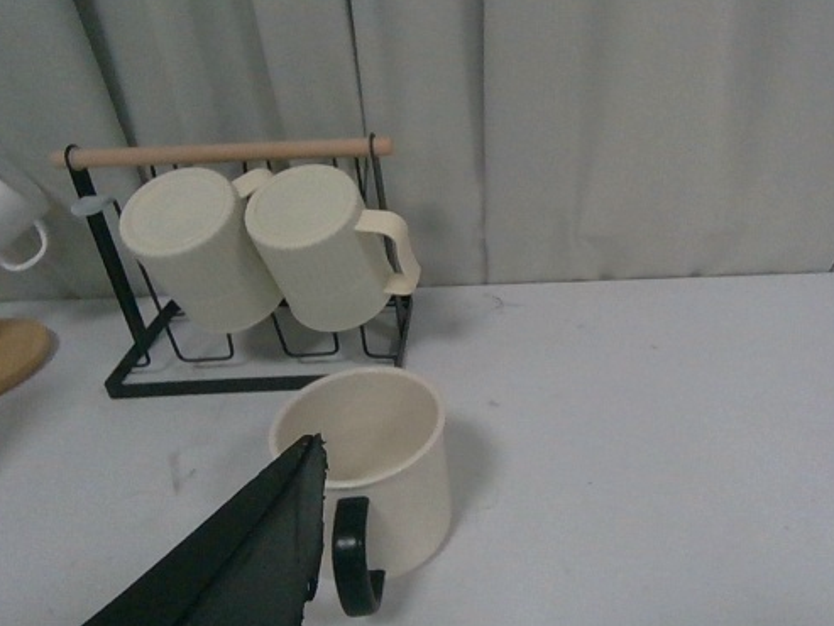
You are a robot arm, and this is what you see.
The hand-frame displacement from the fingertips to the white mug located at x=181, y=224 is 22.2 cm left, 10.8 cm down and 31.1 cm forward.
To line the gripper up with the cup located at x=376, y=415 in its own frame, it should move 9.5 cm left and 20.3 cm down.
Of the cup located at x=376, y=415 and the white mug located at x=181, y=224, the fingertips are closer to the cup.
